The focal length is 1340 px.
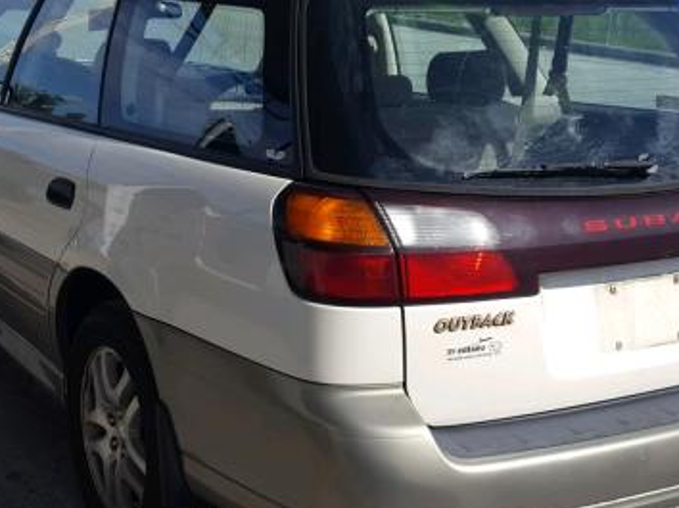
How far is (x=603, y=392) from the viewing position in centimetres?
318

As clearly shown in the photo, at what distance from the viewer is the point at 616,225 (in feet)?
10.2

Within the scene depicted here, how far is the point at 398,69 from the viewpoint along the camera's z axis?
3.29m

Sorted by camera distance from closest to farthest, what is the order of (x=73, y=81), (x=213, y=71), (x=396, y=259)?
1. (x=396, y=259)
2. (x=213, y=71)
3. (x=73, y=81)

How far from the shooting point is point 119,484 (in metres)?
3.75

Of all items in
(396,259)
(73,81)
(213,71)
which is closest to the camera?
(396,259)

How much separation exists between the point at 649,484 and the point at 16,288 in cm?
217

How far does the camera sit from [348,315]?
2890mm

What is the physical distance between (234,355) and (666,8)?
1.64m

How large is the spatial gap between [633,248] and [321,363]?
800 mm

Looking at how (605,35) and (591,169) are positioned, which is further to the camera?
(605,35)

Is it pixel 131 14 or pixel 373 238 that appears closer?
pixel 373 238

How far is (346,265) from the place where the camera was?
9.52ft

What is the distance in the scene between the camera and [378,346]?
9.51ft

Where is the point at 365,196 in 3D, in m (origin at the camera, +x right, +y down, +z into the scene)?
(0.06, -0.13, 2.95)

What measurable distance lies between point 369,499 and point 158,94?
4.53 feet

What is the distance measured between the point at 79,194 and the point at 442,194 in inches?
50.0

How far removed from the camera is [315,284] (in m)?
2.92

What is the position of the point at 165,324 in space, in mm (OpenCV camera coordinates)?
(-430, 176, 3341)

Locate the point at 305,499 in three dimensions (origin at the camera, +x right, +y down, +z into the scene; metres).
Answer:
(-0.07, 0.54, 2.98)

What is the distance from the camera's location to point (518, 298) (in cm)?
300

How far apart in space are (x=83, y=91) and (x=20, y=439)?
4.36 feet

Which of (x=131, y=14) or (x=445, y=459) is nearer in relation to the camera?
(x=445, y=459)
